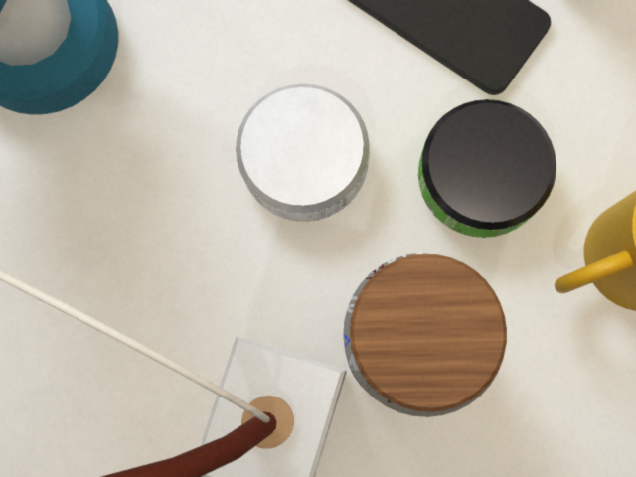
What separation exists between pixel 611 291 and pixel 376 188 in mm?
165

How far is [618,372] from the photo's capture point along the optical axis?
483 mm

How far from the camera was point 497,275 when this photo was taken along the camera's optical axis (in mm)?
497

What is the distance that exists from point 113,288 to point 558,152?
31.0 cm

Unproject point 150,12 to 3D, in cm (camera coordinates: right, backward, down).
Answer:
(-11.7, -54.0, -15.8)

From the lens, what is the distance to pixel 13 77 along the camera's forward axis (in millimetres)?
498

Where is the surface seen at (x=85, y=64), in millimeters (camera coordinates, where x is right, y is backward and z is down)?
(-150, -500, -113)

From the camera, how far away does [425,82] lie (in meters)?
0.523

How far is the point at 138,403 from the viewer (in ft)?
1.614

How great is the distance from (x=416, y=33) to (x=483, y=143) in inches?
3.88

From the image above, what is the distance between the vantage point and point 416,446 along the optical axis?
0.480 metres

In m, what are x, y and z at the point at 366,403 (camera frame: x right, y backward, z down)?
(0.031, -0.486, 0.105)

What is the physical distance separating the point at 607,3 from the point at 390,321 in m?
0.311

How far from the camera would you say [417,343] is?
0.362 m

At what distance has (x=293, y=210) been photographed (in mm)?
478

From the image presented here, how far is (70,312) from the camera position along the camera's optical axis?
0.850ft

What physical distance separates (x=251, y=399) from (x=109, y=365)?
16.3 centimetres
